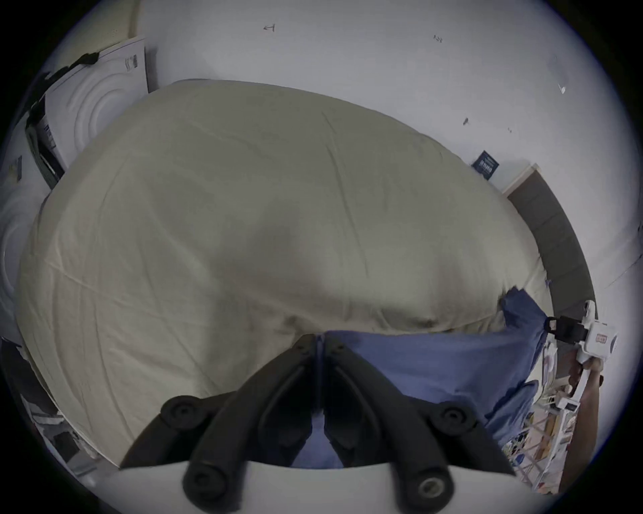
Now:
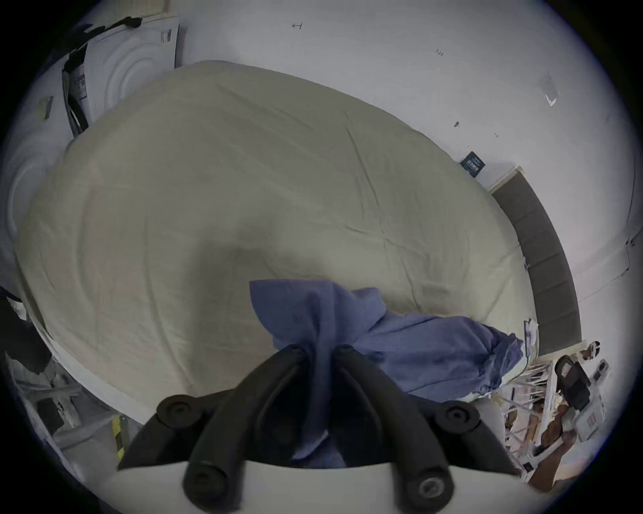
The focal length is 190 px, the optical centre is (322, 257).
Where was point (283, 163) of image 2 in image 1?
[230, 236]
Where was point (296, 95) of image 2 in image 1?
[270, 111]
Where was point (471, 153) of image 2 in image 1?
[484, 152]
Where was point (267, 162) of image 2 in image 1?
[209, 238]
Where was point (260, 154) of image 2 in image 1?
[201, 224]
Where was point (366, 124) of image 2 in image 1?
[359, 137]
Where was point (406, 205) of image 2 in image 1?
[411, 261]
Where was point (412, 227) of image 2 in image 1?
[418, 296]
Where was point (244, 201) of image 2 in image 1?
[180, 312]
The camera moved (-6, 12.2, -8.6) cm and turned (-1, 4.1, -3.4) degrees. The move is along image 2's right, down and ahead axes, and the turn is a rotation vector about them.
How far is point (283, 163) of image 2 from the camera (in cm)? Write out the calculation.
Match in image 1: (230, 236)
Lens distortion: too large to triangulate
Depth ≈ 29.1 cm
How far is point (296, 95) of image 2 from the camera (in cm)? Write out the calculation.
Match in image 1: (270, 111)
Lens distortion: too large to triangulate
Depth ≈ 46.2 cm
